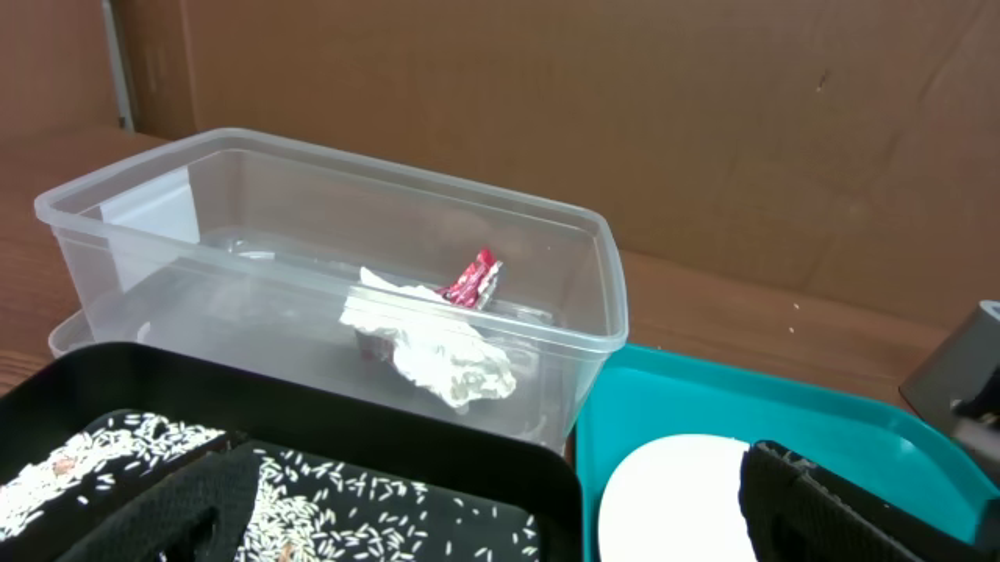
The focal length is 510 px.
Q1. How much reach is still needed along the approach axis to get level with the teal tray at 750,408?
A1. That'd be 24.5 cm.

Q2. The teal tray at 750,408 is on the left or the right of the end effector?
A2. Right, I think.

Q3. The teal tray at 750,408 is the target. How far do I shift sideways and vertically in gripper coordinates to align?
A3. It's 19.8 cm right and 19.4 cm down.

